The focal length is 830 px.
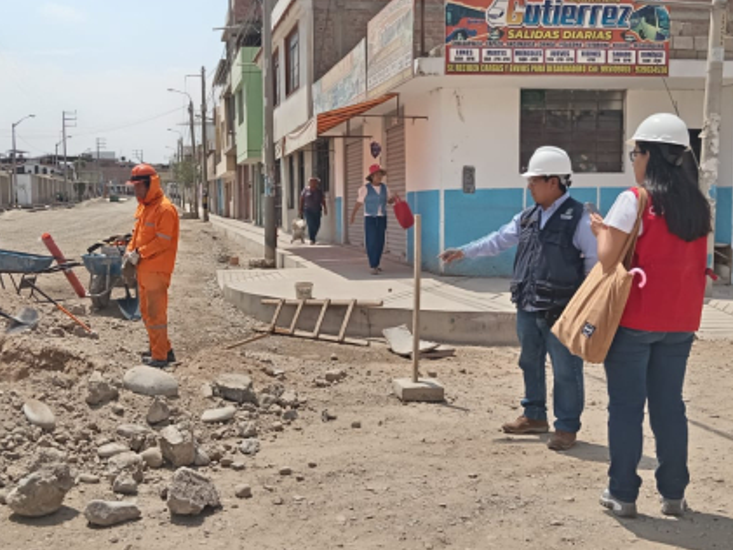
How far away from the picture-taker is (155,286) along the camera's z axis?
719 cm

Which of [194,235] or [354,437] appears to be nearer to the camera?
[354,437]

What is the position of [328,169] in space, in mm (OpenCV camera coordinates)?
(-1021, -2795, 21812)

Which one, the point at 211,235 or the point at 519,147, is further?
the point at 211,235

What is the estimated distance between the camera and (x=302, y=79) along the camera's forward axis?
2207 centimetres

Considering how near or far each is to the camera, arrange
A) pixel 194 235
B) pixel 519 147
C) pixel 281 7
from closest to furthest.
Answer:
pixel 519 147
pixel 281 7
pixel 194 235

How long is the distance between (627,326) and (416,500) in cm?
137

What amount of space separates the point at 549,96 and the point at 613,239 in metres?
9.66

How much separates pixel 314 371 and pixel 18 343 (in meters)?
2.83

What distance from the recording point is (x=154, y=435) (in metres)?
5.07

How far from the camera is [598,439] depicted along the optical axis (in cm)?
543

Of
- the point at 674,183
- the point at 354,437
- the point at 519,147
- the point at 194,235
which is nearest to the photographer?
the point at 674,183

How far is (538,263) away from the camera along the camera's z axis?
501 cm

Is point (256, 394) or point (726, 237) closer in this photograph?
point (256, 394)

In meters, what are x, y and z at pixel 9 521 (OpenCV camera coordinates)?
(-1.74, 1.20, 3.97)

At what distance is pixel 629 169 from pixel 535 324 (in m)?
8.73

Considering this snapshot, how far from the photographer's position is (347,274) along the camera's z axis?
1294 centimetres

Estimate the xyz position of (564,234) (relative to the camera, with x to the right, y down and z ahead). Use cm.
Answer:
(117, -24, 496)

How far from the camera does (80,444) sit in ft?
16.0

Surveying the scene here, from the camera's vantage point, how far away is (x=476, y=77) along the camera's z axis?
11.7 meters

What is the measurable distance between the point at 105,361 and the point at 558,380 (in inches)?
158

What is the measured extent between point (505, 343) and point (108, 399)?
495 centimetres

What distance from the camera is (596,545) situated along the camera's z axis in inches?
145
